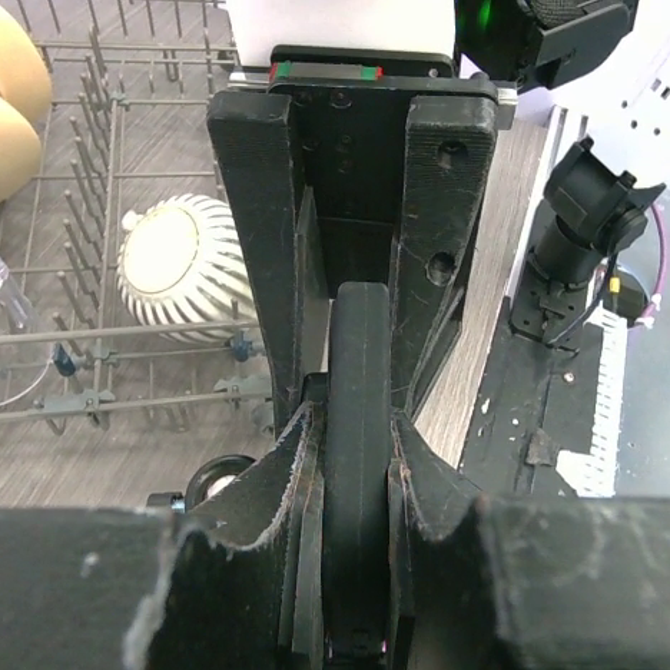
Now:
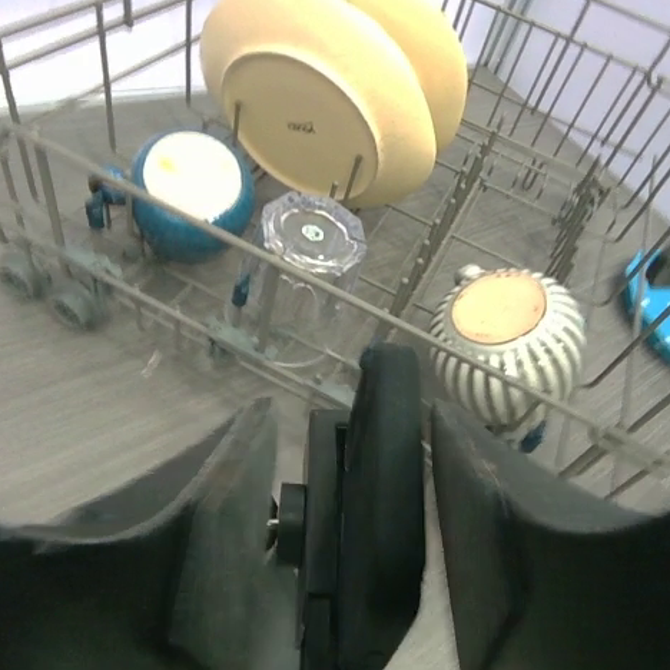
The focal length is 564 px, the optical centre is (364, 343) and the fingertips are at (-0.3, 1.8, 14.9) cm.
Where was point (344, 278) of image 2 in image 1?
[5, 297]
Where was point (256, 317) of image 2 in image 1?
out of view
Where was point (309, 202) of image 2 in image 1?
out of view
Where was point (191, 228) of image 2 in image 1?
out of view
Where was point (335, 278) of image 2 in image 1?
out of view
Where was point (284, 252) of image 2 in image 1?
out of view
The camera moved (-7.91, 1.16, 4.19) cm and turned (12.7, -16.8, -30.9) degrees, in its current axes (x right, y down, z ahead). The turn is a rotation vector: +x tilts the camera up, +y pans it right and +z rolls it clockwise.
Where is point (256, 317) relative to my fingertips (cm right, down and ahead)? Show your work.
Match in image 1: out of view, so can't triangulate
Depth ≈ 33.3 cm
Right of the camera = (x - centre x) * depth / focal length = (256 - 364) * 33.3 / 564 = -6.4 cm
Down from the camera = (y - centre y) * depth / focal length = (317 - 343) * 33.3 / 564 = -1.5 cm
Offset = (right, down, depth) - fingertips = (-6.4, -1.5, 33.3) - (-0.3, 1.8, 14.9) = (-6.1, -3.3, 18.4) cm
If I closed now, would that point be between the fingertips? no
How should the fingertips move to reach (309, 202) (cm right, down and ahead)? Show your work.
Match in image 1: out of view, so can't triangulate
Depth ≈ 35.4 cm
Right of the camera = (x - centre x) * depth / focal length = (309 - 364) * 35.4 / 564 = -3.5 cm
Down from the camera = (y - centre y) * depth / focal length = (202 - 343) * 35.4 / 564 = -8.8 cm
Offset = (right, down, depth) - fingertips = (-3.5, -8.8, 35.4) - (-0.3, 1.8, 14.9) = (-3.2, -10.6, 20.5) cm
If I closed now, would that point be between the fingertips? no
